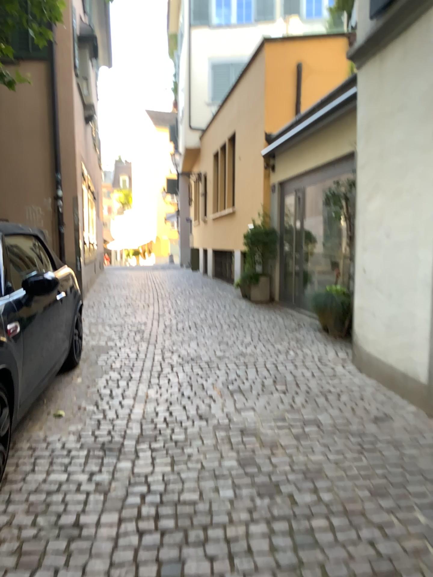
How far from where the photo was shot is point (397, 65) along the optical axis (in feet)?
12.1

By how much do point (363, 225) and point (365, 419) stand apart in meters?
1.85

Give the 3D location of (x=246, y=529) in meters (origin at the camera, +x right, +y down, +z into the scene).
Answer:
(0.13, 1.10, 2.12)

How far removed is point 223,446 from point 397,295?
1.83 meters

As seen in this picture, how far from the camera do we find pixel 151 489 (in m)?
2.48

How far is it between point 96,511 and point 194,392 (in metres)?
1.79

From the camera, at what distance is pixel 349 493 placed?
7.80ft

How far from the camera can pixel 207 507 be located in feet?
7.55

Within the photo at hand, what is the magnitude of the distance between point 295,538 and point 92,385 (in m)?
2.59

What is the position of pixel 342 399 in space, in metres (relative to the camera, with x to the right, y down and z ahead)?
(1.00, 0.92, 3.76)

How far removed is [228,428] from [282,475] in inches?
28.6

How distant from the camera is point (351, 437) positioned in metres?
3.04

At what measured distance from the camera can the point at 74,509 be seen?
7.50 ft

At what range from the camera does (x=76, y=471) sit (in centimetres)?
266

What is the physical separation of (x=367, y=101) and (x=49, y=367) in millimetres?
3511

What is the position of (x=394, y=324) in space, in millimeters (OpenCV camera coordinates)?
(1427, 338, 3809)

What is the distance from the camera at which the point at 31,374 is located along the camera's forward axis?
10.5 ft

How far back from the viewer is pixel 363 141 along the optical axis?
4348mm
